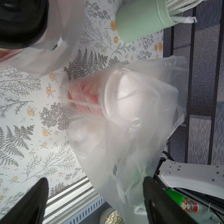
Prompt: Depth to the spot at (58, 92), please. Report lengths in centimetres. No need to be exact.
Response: 30 cm

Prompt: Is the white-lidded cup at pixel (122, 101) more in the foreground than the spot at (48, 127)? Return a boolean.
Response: True

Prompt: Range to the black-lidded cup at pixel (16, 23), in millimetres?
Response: 95 mm

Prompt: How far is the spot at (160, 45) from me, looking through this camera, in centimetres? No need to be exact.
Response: 61 cm

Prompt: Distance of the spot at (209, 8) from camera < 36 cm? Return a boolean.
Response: False

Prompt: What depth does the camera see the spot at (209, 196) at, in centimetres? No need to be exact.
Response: 31 cm

